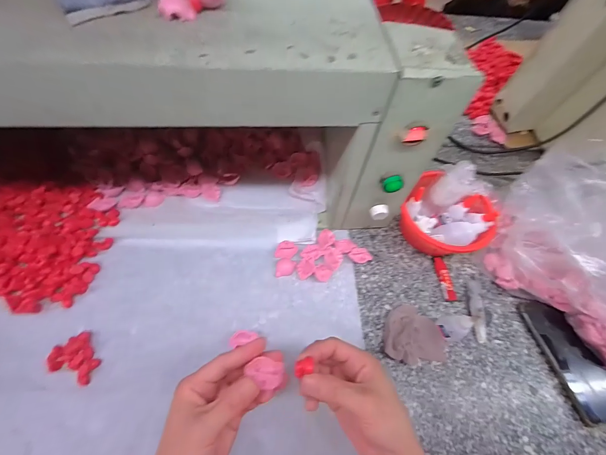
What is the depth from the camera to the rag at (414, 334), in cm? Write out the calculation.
Opposite edges: (382, 341), (446, 341)
Actual size across the view: about 9.1 cm
Size in pixels = 446 - 382 = 64 px
Focal length: about 290 px
Depth = focal length * actual size / size in pixels = 290 * 9.1 / 64 = 41.2 cm
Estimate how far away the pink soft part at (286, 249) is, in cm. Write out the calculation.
Opposite edges: (275, 249), (298, 249)
Actual size across the view: about 3.7 cm
Size in pixels = 298 - 275 = 23 px
Depth = focal length * actual size / size in pixels = 290 * 3.7 / 23 = 46.7 cm
